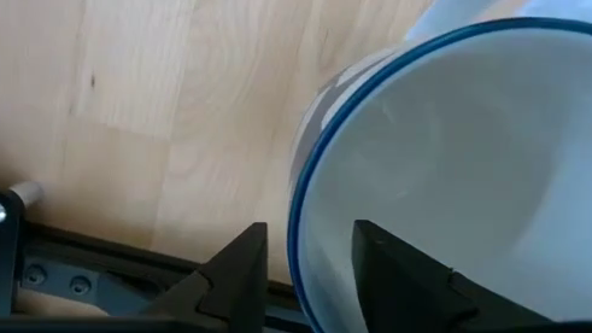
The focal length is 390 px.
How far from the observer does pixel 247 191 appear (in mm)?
192

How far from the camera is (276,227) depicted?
0.20 meters

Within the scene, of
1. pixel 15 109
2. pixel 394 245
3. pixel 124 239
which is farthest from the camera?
pixel 124 239

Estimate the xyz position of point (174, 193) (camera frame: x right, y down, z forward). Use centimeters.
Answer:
(-6.0, 1.3, 18.8)

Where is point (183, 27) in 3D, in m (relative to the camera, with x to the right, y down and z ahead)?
(-0.049, -0.061, 0.168)

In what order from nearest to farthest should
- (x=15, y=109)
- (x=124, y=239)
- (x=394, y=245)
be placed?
(x=394, y=245)
(x=15, y=109)
(x=124, y=239)

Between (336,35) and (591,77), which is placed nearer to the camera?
(591,77)

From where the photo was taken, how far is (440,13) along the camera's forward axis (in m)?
0.18

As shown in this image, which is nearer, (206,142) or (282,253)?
(206,142)

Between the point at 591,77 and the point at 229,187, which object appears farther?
the point at 229,187

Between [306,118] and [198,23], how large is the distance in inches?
2.51

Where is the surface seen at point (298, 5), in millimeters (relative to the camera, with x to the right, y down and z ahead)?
(1, -70, 171)

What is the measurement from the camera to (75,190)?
182 mm

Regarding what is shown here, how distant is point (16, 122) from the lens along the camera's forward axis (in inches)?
6.70

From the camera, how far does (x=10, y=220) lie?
6.40 inches

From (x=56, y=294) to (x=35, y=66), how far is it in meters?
0.11

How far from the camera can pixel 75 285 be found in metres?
0.17

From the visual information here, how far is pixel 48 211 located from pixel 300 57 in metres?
0.14

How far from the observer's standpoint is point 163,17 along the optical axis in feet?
0.54

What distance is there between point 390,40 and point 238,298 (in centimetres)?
14.9

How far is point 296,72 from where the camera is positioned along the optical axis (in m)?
0.18

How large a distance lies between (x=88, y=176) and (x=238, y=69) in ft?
0.29

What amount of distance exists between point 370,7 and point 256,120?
0.07 m
